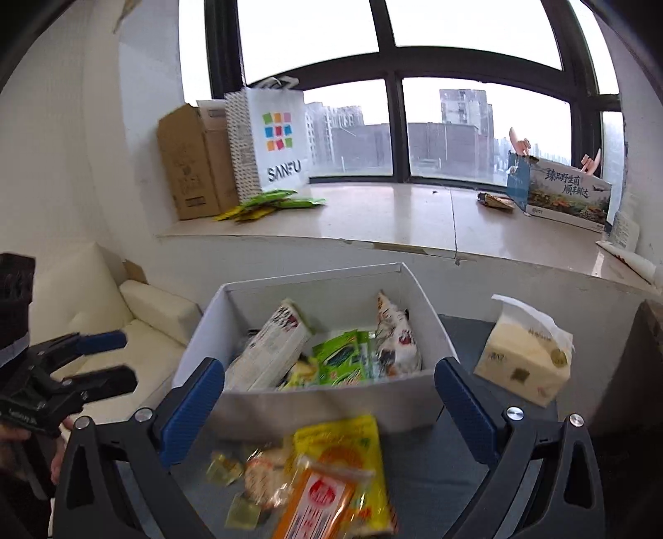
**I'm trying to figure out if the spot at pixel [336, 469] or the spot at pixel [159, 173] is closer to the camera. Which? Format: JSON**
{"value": "spot at pixel [336, 469]"}

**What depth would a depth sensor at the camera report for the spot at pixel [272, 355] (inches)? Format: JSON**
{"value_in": 11.8}

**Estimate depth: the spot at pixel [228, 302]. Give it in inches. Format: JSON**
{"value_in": 15.2}

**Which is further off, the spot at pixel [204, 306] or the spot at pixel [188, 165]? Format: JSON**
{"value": "spot at pixel [204, 306]"}

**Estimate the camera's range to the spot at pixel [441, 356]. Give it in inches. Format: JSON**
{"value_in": 9.5}

